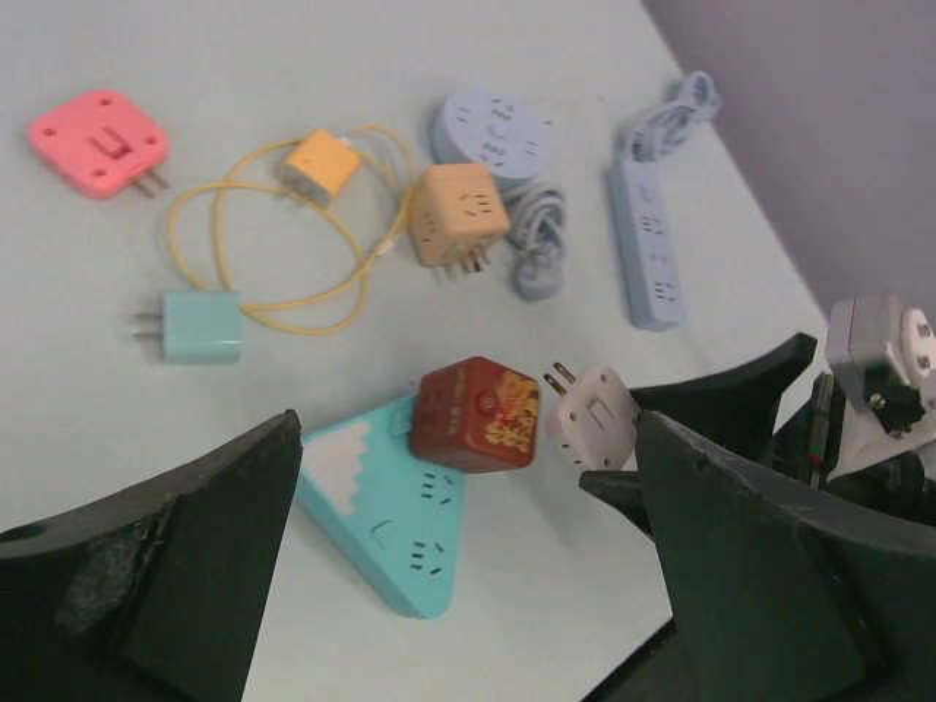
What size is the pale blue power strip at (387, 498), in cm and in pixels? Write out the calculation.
Real size ≈ 12.5 cm
Opposite edges: (340, 423), (451, 597)
Size in pixels = √((451 − 340)² + (597 − 423)²) = 206 px
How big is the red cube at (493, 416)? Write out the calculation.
Real size ≈ 7.4 cm
Opposite edges: (416, 408), (536, 421)
Size in pixels = √((536 − 416)² + (421 − 408)²) = 121 px
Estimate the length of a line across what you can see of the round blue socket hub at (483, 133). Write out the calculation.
Real size ≈ 10.1 cm
Opposite edges: (439, 115), (546, 161)
Size in pixels = √((546 − 439)² + (161 − 115)²) = 116 px
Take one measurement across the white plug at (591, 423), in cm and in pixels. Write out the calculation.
Real size ≈ 6.4 cm
Opposite edges: (591, 367), (591, 468)
Size in pixels = 468 − 367 = 101 px
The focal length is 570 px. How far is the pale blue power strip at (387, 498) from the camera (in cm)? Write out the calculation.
Distance from the camera = focal length × real size ÷ size in pixels = 570 × 12.5 ÷ 206 = 34.6 cm
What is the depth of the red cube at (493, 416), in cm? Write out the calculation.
Distance from the camera = focal length × real size ÷ size in pixels = 570 × 7.4 ÷ 121 = 34.9 cm
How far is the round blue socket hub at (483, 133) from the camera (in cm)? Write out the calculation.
Distance from the camera = focal length × real size ÷ size in pixels = 570 × 10.1 ÷ 116 = 49.6 cm
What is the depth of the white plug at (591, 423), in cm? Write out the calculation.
Distance from the camera = focal length × real size ÷ size in pixels = 570 × 6.4 ÷ 101 = 36.1 cm
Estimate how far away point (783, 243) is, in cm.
74.3
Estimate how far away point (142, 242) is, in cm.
36.0
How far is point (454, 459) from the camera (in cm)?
34.0
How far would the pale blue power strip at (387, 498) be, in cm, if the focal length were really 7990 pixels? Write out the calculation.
Distance from the camera = focal length × real size ÷ size in pixels = 7990 × 12.5 ÷ 206 = 484.8 cm
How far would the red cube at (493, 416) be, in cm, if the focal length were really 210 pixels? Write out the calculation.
Distance from the camera = focal length × real size ÷ size in pixels = 210 × 7.4 ÷ 121 = 12.8 cm
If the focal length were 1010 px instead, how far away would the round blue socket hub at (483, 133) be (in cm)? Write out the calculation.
Distance from the camera = focal length × real size ÷ size in pixels = 1010 × 10.1 ÷ 116 = 87.9 cm
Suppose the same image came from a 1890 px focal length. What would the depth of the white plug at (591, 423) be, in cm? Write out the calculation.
Distance from the camera = focal length × real size ÷ size in pixels = 1890 × 6.4 ÷ 101 = 119.8 cm
